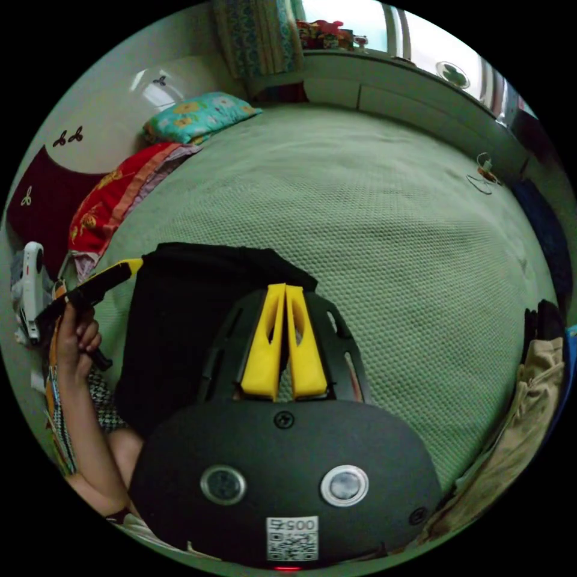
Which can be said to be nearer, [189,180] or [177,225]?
[177,225]

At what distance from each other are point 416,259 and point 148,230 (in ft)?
1.863

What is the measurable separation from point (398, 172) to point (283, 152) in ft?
1.013

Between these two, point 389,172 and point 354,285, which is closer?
point 354,285

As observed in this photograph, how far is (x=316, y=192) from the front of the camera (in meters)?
0.279

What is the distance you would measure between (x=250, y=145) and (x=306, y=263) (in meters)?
0.516

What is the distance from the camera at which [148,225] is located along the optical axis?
1.046 ft

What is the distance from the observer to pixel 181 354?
0.193 meters

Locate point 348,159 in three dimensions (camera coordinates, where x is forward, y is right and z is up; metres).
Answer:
(0.330, 0.145, 0.335)

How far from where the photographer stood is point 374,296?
0.203 metres

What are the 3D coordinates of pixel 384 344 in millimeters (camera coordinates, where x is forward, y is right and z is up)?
(180, 113, -62)

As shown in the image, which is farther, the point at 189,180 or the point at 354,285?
the point at 189,180

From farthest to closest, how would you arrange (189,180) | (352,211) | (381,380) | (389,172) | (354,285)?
1. (189,180)
2. (389,172)
3. (352,211)
4. (354,285)
5. (381,380)

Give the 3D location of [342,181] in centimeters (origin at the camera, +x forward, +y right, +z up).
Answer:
(29.0, 10.5, 22.6)

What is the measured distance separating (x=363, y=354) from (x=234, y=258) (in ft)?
0.689

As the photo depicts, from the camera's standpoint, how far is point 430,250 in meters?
0.219

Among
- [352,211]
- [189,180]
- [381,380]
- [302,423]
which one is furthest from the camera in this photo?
[189,180]

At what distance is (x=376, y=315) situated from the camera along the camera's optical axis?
0.193 m

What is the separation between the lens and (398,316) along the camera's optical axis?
19.0 centimetres

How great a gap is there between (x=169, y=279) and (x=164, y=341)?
0.102 metres

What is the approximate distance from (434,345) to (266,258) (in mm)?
258

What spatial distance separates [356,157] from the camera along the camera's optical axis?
0.335 meters

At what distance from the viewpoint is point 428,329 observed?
0.177m
